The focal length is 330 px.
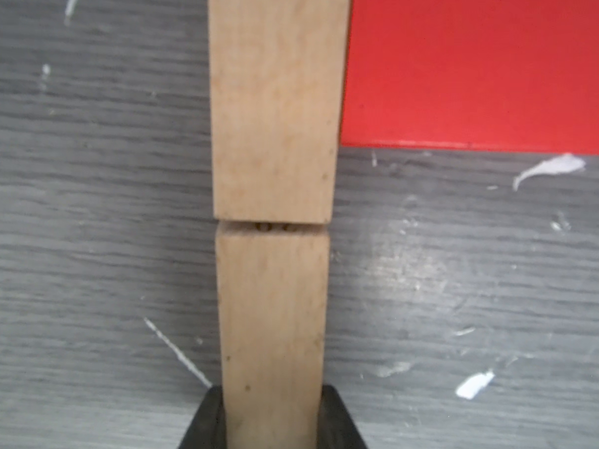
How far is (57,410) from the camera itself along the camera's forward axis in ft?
0.312

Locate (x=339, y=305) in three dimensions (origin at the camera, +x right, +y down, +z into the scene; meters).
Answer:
(0.010, 0.020, 0.091)

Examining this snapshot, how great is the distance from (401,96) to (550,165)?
0.045m

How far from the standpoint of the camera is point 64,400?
94mm

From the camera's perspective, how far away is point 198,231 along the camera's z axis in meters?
0.081

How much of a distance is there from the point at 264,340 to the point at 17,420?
0.089m

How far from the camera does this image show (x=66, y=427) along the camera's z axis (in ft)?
0.320

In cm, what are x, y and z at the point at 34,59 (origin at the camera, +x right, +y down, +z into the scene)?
(-5.8, -3.4, 6.6)

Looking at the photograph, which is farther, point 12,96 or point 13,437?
point 13,437

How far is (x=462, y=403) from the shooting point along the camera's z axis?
10.5cm

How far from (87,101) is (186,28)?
0.027 m

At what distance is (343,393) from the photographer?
0.101 meters

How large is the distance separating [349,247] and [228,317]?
0.034 m

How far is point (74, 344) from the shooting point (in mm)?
88

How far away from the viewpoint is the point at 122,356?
0.091m

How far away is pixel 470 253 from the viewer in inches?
3.51

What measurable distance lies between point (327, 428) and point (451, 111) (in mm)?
69

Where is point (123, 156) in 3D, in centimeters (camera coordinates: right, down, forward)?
(-4.2, -1.5, 7.4)

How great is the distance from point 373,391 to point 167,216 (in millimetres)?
76

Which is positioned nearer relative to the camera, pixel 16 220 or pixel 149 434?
pixel 16 220

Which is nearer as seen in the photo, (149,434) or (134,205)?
(134,205)
